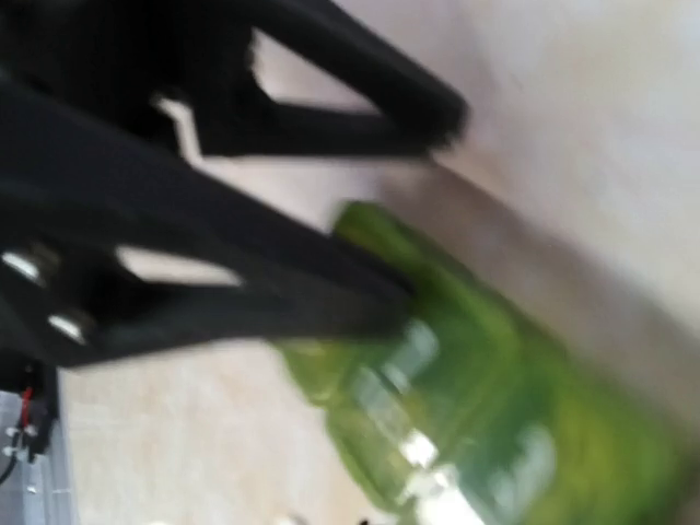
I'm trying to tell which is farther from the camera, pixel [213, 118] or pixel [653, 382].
The more distant is pixel [213, 118].
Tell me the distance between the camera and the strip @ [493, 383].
It's about 3.2 in away.
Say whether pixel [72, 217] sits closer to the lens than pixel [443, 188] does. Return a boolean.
true
